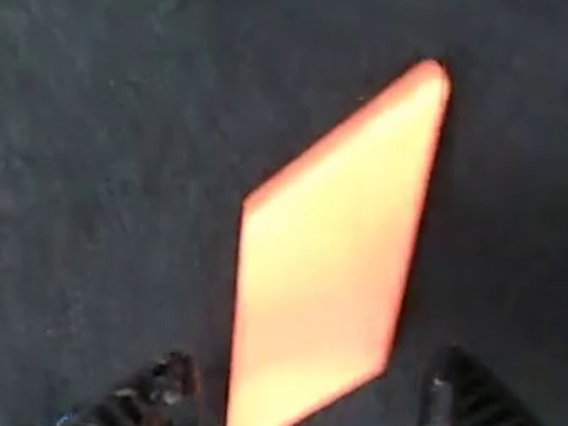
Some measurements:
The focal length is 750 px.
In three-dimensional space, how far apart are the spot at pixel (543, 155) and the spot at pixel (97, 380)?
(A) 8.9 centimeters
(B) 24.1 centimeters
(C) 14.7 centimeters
(A)

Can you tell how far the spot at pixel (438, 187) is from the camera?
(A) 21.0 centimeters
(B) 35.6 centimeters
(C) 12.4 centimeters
(C)

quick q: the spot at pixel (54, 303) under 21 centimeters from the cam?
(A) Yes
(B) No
(A)

